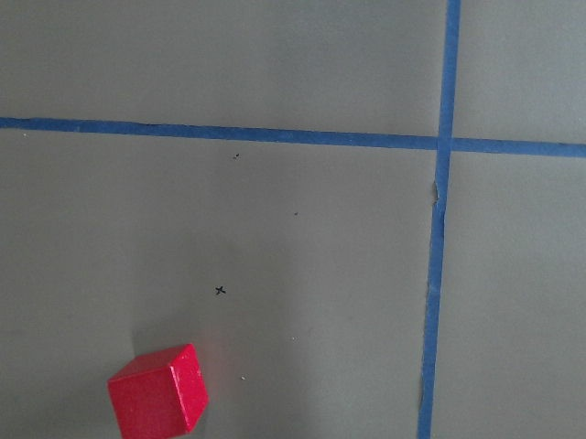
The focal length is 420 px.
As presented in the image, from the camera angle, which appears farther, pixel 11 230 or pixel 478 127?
pixel 11 230

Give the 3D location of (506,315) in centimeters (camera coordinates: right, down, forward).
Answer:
(16.3, 7.5, 32.5)

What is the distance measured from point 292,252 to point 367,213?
0.217 feet

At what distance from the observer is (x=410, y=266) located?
32.8 cm

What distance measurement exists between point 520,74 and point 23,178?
39.9 centimetres

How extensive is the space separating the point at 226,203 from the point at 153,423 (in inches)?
6.49

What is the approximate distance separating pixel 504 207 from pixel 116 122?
30.9cm

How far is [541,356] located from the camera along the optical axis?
0.325 meters

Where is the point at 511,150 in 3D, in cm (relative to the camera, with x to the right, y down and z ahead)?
(16.5, -5.2, 32.2)

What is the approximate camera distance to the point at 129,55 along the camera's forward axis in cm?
33.5

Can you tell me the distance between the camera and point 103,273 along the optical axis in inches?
13.42

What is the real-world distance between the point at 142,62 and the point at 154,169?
85 millimetres

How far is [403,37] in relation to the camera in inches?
12.75

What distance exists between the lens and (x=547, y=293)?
12.73 inches

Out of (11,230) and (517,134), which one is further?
(11,230)

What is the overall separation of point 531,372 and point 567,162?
0.536 feet

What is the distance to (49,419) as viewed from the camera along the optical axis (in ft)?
1.135

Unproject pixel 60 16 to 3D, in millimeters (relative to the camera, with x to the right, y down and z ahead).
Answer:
(-187, -161, 338)

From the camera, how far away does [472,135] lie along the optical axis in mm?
323

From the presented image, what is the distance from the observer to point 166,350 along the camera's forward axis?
0.332 metres

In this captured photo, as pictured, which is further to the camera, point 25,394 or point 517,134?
point 25,394
